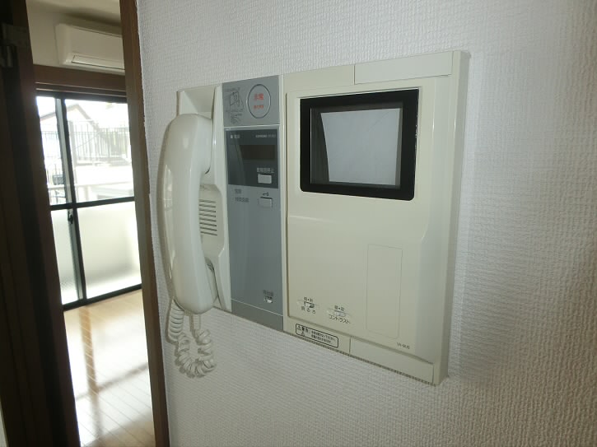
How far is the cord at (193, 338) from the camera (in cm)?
46.7
